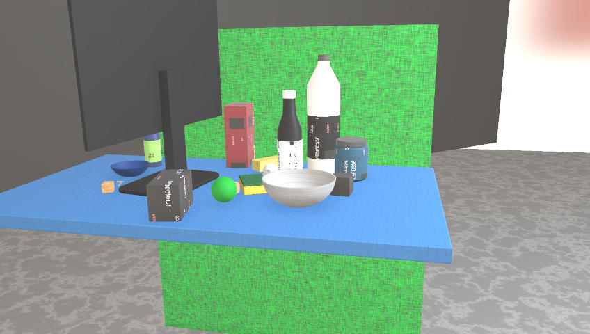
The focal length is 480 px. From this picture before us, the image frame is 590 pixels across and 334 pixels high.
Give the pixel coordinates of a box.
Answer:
[239,134]

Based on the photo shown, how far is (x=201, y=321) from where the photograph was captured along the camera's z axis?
6.542 ft

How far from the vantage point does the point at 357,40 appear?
1594 millimetres

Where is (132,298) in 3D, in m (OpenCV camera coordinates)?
(-0.765, 0.618, 2.271)

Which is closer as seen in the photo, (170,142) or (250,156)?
(170,142)

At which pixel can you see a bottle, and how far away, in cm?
(152, 149), 137.1 cm

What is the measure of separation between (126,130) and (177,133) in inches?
5.92

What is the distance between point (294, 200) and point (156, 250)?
2031 millimetres

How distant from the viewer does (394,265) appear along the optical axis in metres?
1.754

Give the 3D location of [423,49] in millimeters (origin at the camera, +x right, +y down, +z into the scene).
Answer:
(414, -381, 1556)

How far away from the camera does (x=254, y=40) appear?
1668 millimetres

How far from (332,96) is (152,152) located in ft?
1.763

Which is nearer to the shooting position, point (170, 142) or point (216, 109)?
point (170, 142)

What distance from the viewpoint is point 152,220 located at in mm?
948

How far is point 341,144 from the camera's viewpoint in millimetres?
1199

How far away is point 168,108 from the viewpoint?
1134 mm

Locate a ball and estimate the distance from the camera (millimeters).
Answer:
(223, 189), 1032 millimeters

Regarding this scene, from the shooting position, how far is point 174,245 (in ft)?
6.351

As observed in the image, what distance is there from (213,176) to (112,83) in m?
0.360

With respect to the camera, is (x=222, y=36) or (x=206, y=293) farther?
(x=206, y=293)
